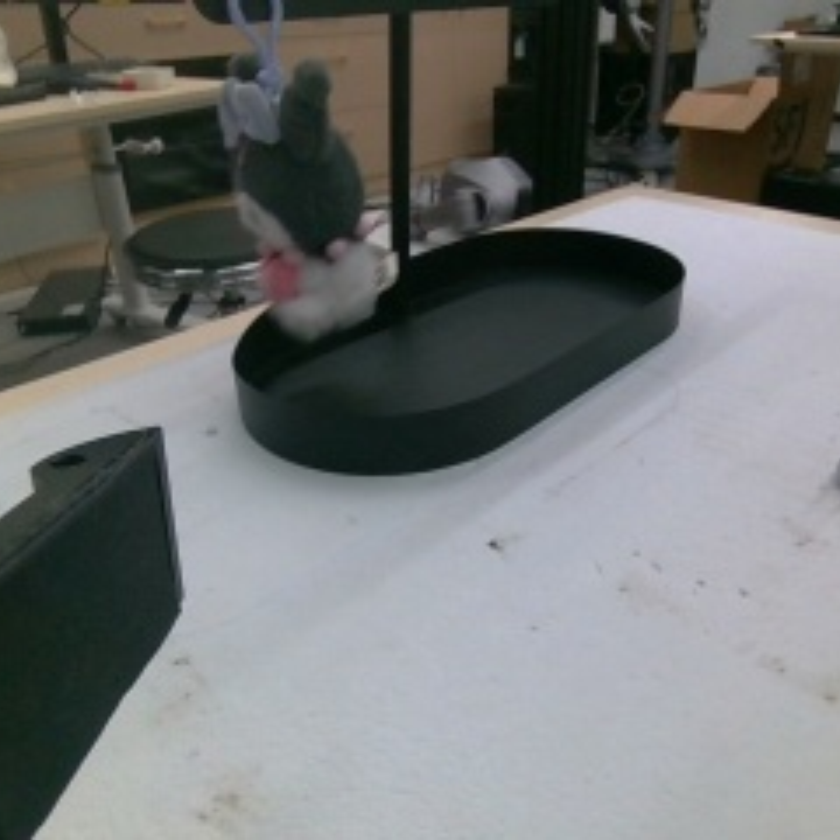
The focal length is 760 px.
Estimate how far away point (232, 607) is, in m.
0.258
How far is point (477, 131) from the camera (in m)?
3.379
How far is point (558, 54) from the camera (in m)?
2.020
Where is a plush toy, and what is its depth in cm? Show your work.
Position in the image: (299, 183)
Edge pixels: (265, 84), (343, 328)
Span in the image = sqrt((343 - 265)^2 + (328 - 84)^2) = 256 px
True span ≈ 11.7 cm
Distance from the camera = focal length * true span / span in the image = 760 * 11.7 / 256 = 34.7 cm
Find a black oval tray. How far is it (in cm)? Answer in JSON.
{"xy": [519, 309], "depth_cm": 48.5}
